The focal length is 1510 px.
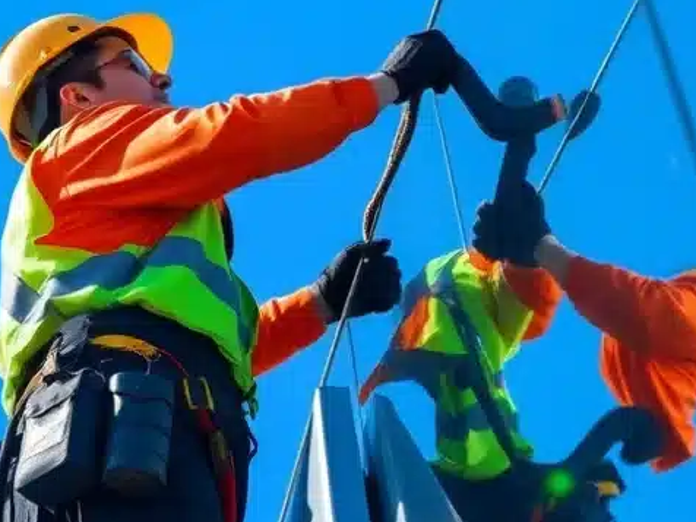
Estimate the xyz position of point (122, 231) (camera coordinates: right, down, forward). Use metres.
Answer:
(-0.39, -0.05, 2.58)

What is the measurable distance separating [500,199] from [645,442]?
673 mm

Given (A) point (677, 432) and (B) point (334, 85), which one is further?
(B) point (334, 85)

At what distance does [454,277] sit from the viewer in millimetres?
2340

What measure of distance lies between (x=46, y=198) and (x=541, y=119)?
39.3 inches

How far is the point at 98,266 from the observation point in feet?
8.26

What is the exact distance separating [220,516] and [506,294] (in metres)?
0.56

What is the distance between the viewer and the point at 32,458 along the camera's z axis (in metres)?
2.18

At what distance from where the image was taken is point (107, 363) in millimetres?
2298

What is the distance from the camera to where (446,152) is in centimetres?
267

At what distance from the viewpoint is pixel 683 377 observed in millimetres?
1416

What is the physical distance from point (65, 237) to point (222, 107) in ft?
1.20

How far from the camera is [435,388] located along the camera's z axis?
2364mm

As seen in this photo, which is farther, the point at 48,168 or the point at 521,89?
the point at 48,168

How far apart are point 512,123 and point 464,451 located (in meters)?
0.47

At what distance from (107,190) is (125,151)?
0.08 meters

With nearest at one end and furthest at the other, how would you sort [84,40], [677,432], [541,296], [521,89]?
[677,432], [541,296], [521,89], [84,40]

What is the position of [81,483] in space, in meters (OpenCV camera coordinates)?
(-0.38, 0.32, 2.14)

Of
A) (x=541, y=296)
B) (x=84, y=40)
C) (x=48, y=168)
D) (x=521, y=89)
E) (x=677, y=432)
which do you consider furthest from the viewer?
(x=84, y=40)

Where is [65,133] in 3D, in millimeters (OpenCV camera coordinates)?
(-512, -231, 2721)

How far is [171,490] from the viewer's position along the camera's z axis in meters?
2.21

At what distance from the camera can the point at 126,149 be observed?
261cm

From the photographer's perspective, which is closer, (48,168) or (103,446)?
(103,446)
